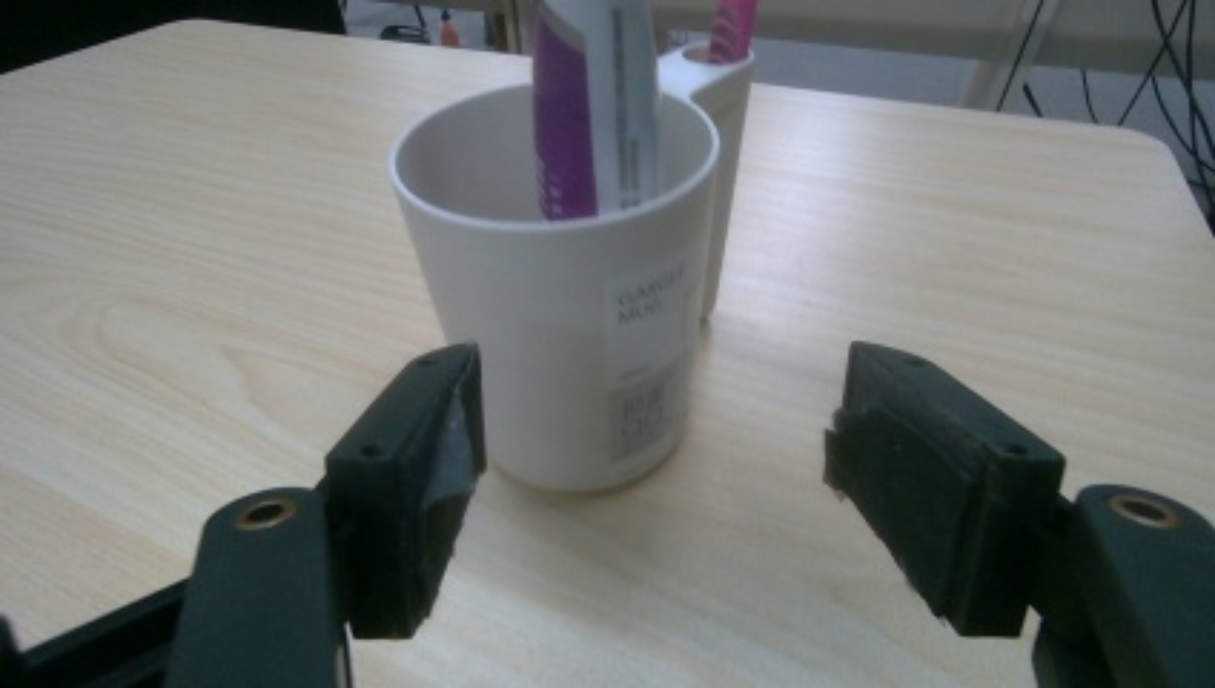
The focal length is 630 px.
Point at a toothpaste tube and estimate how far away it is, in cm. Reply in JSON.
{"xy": [597, 58], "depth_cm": 11.6}
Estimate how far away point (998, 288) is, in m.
0.254
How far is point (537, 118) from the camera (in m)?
0.132
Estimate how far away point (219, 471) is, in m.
0.200
